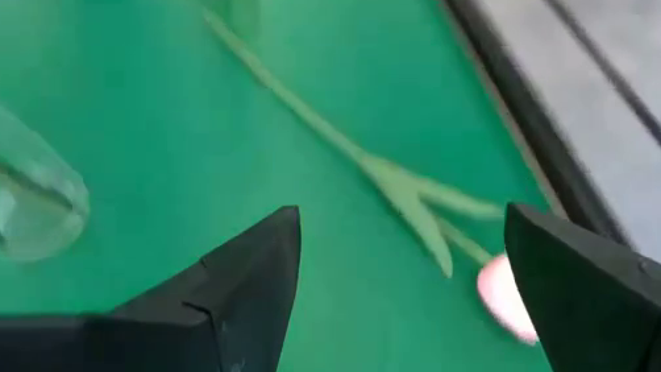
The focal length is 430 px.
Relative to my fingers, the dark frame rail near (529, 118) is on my right.
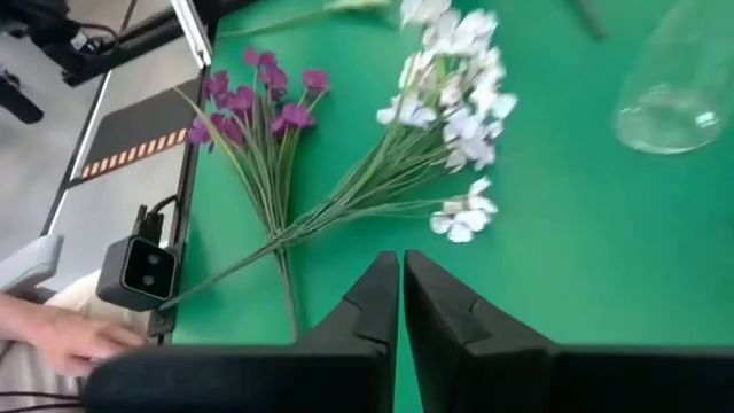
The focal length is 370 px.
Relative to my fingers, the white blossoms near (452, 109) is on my right.
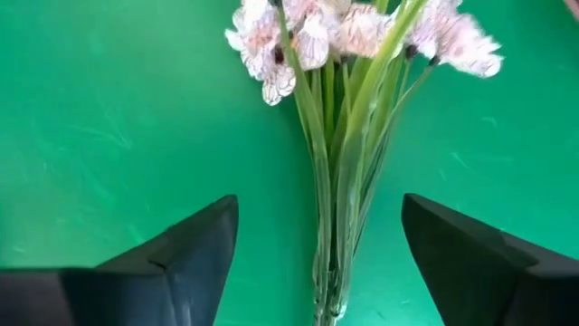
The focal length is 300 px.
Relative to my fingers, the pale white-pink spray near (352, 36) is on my right.
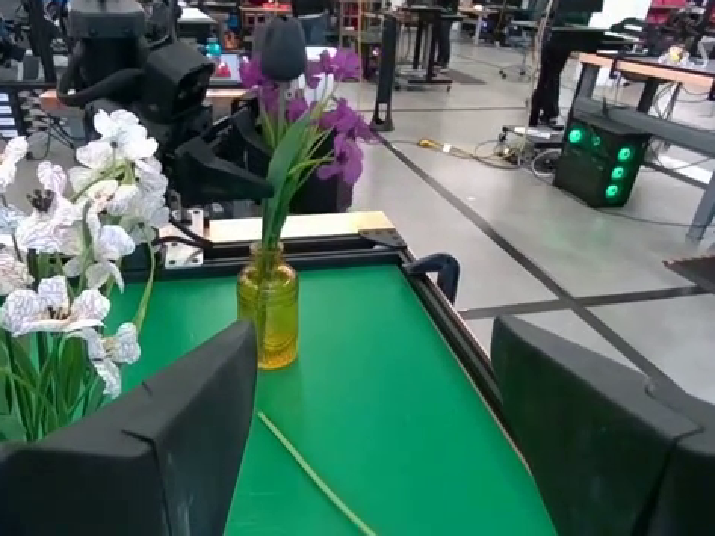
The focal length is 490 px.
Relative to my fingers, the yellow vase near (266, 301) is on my left.
